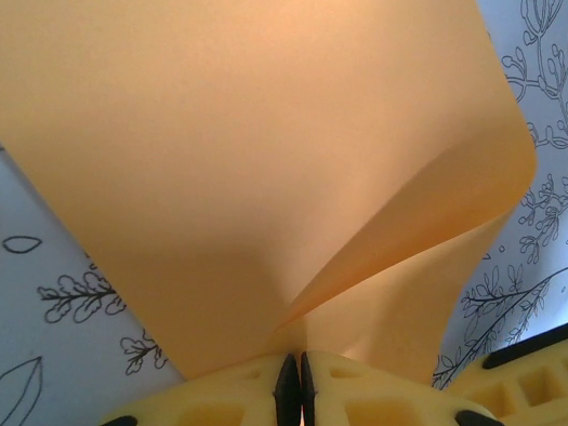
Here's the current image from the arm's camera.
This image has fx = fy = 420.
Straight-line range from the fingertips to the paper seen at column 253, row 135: 0.052 meters.
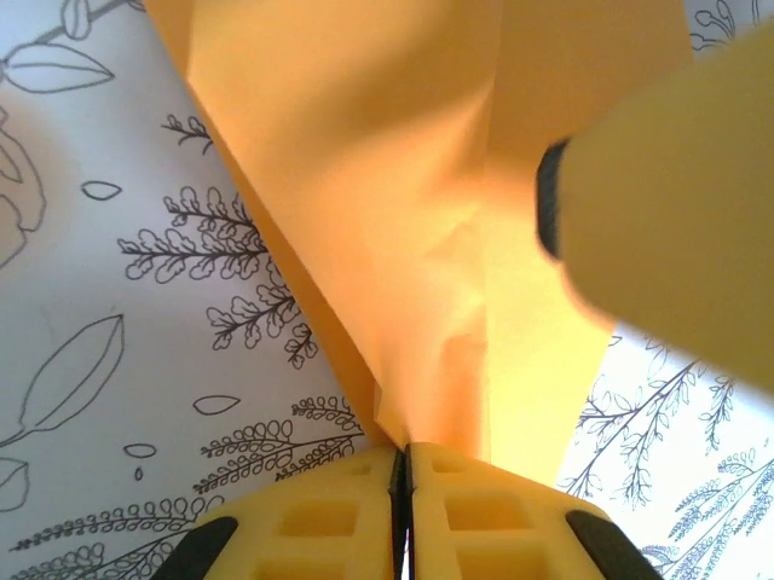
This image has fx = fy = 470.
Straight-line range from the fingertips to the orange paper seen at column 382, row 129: 0.063 meters.
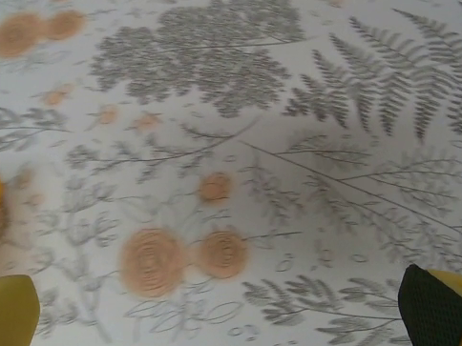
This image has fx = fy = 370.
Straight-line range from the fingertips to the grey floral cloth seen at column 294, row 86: 0.177 meters.
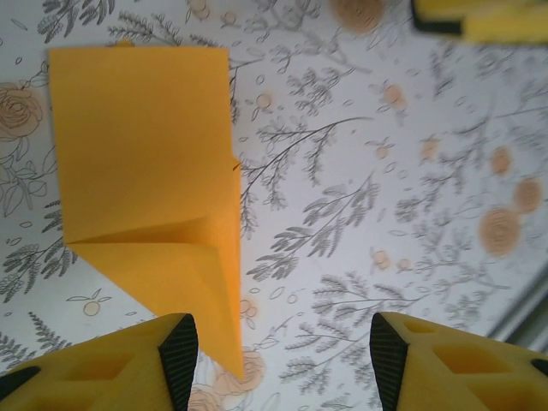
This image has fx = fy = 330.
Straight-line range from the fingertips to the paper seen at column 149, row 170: 0.137 meters.
